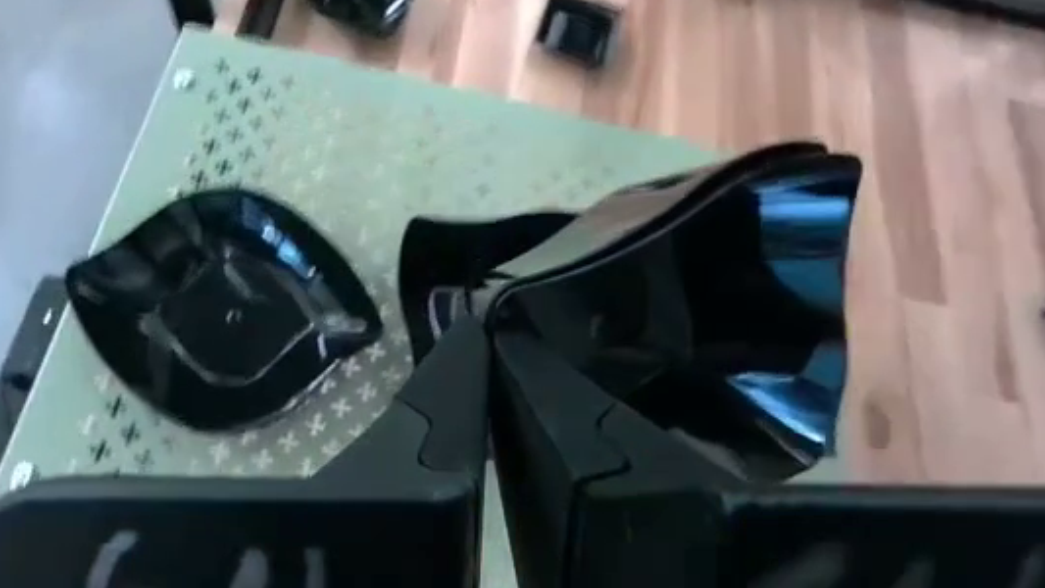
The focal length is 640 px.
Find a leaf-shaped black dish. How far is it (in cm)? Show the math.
Position in the image: (222, 312)
Edges: (119, 377), (328, 242)
Apparent span = sqrt((328 - 119)^2 + (377 - 242)^2) = 249 px
Physical span ≈ 8.4 cm
Depth = focal length * physical span / apparent span = 640 * 8.4 / 249 = 21.6 cm
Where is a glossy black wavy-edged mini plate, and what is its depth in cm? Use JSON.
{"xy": [728, 326], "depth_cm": 13.2}
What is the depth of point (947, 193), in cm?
52.0
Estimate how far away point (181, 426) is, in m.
0.231
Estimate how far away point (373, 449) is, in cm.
6.2
